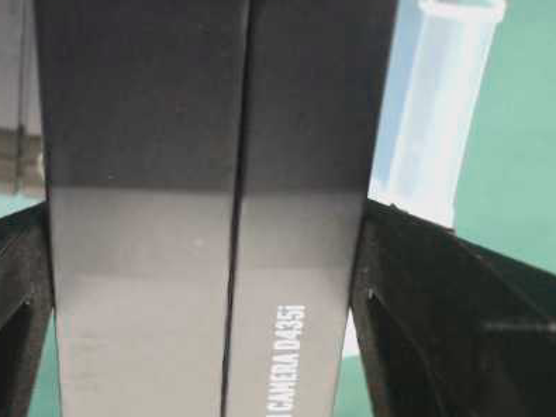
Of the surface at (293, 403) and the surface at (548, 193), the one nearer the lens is the surface at (293, 403).
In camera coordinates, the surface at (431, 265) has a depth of 12 centimeters.
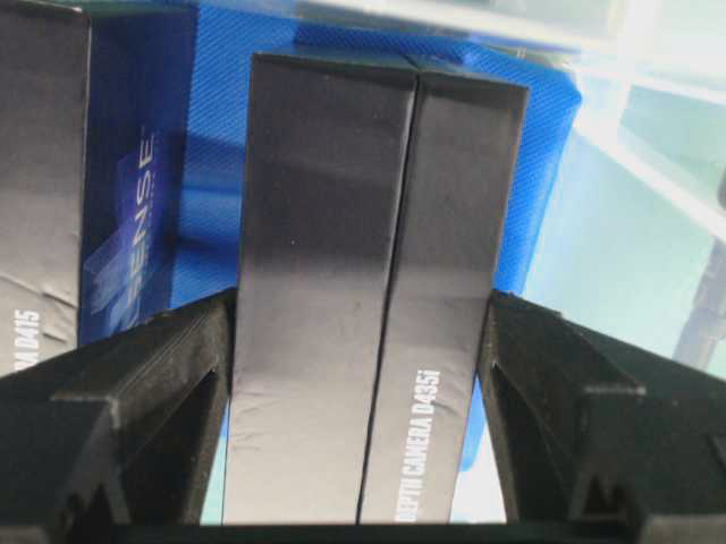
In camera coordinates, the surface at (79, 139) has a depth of 15 centimeters.
